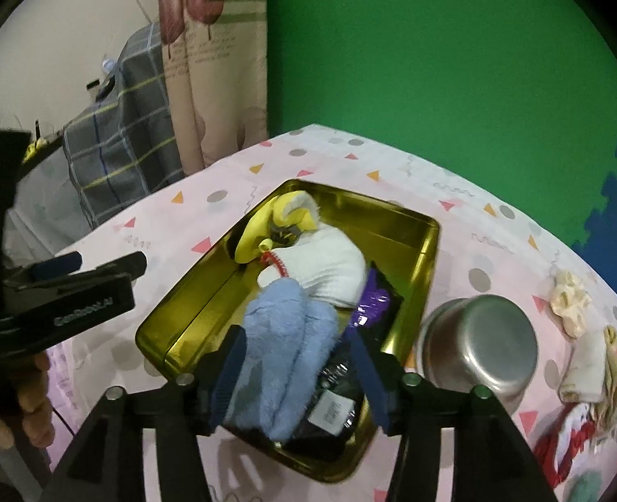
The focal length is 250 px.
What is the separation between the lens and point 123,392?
0.186 ft

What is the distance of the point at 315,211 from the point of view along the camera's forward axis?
0.775 feet

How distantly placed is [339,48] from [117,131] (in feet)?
1.959

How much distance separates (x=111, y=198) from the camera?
0.571 metres

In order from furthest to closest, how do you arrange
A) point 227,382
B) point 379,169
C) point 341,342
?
point 379,169 > point 341,342 > point 227,382

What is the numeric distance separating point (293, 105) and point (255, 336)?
607 millimetres

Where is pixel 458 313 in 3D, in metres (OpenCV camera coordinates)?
(0.120, 0.048, 0.170)

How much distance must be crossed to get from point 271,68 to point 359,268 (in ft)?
2.069

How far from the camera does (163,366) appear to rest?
15.5cm

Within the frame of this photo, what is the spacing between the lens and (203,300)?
0.691ft

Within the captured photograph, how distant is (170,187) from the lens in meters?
0.377

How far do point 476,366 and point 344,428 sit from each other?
99mm

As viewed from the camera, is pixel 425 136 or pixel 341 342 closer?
pixel 341 342

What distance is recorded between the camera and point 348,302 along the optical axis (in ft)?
0.678

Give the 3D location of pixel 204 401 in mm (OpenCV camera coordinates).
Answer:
(-33, 47, 65)

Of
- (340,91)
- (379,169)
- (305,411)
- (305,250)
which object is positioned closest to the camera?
(305,411)

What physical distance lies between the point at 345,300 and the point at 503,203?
1.104ft

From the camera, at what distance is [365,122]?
0.466 m

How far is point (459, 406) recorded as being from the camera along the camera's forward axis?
0.199 feet

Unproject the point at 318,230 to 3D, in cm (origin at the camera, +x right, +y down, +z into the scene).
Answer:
(1.0, -1.9, 24.2)

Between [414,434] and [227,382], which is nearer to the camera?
[414,434]

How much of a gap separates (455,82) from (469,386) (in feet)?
1.388

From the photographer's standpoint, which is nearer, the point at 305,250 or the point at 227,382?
the point at 227,382
